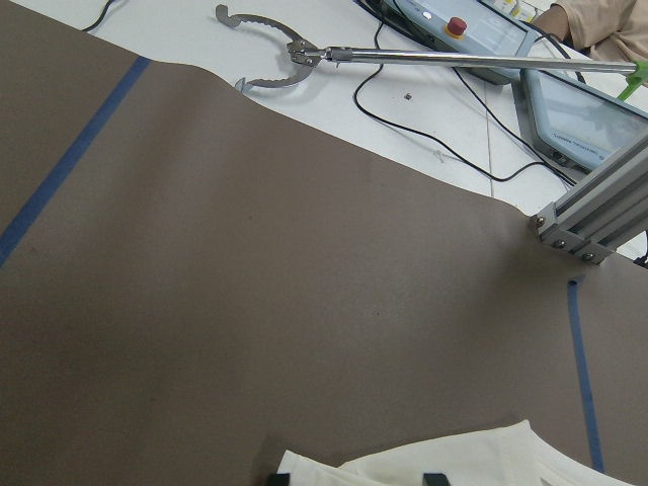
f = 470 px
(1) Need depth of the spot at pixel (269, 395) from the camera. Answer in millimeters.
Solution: 264 millimeters.
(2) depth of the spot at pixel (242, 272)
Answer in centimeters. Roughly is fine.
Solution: Looks like 30 centimeters.
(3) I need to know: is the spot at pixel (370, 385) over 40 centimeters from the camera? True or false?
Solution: False.
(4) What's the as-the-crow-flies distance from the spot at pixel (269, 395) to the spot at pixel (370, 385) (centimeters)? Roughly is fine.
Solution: Straight line: 6 centimeters.
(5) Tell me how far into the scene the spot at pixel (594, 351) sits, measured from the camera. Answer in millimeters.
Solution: It's 377 millimeters away.
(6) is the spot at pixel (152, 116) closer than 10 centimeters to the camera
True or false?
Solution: False.
